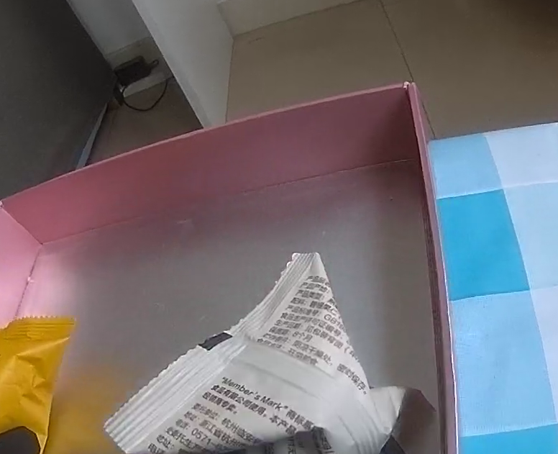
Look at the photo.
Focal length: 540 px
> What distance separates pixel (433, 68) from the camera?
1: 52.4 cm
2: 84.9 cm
2
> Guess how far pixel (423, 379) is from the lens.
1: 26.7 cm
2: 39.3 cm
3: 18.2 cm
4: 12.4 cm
3
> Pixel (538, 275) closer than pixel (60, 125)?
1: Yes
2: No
1
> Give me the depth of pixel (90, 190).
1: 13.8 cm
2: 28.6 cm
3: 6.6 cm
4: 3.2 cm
2
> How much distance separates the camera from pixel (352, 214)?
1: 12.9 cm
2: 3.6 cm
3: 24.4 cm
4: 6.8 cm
3
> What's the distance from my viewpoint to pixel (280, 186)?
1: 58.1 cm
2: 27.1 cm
2
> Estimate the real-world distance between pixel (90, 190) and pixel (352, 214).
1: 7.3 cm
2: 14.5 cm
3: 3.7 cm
2
